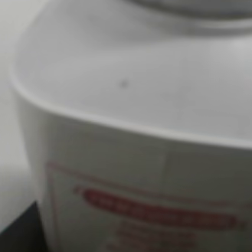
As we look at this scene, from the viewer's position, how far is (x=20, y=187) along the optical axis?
0.145 m

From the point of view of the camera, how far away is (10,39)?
0.202 m

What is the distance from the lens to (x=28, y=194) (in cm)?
14.4

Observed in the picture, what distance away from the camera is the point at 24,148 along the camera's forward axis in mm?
155

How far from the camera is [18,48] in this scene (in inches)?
7.87

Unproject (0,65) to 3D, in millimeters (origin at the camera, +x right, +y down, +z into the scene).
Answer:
(-61, -30, 187)

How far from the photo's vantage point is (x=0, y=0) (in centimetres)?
22.5

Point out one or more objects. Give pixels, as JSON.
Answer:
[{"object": "bottle", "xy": [184, 159]}]

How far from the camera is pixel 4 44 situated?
199mm

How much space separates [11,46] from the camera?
199 millimetres

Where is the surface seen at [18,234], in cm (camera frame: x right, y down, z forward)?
(-2.4, 2.4, 8.9)
